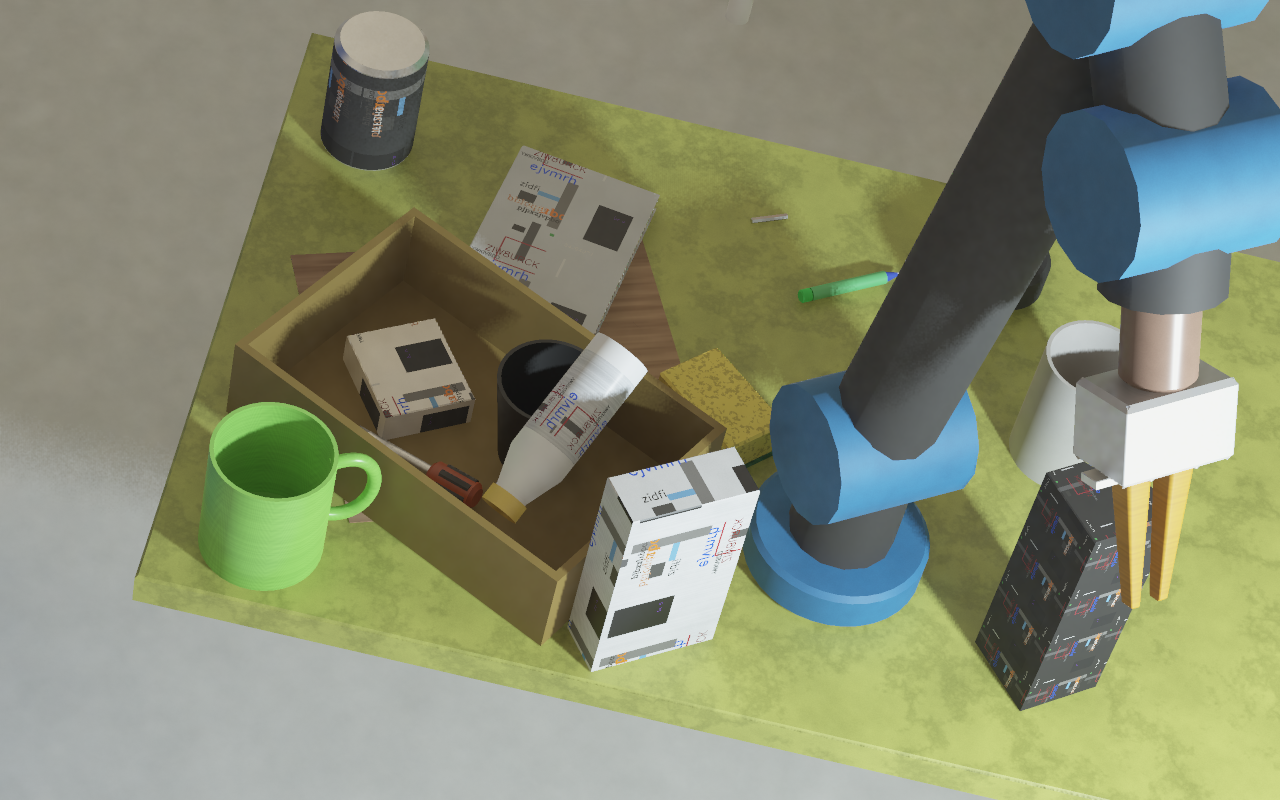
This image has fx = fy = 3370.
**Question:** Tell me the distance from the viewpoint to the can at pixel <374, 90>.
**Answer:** Approximately 2.59m.

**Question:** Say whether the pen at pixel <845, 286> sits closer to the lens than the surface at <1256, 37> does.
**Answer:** yep

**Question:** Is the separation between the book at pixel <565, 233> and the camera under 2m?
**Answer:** nope

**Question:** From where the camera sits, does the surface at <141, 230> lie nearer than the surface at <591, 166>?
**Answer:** nope

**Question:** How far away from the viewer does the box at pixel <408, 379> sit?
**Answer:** It's roughly 2.49m from the lens.

